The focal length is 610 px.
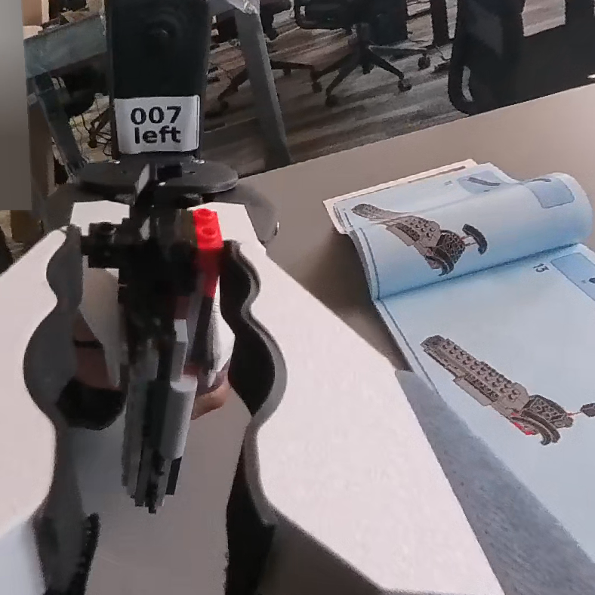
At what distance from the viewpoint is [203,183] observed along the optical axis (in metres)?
0.26

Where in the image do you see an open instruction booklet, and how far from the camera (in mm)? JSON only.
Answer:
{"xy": [576, 396], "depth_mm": 321}

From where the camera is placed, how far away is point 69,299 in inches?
4.70

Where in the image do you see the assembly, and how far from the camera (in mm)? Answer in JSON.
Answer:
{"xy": [148, 419], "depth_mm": 172}

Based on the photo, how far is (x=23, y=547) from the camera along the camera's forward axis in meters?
0.06

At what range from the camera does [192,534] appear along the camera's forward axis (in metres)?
0.29

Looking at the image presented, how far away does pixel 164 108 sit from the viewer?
276 millimetres
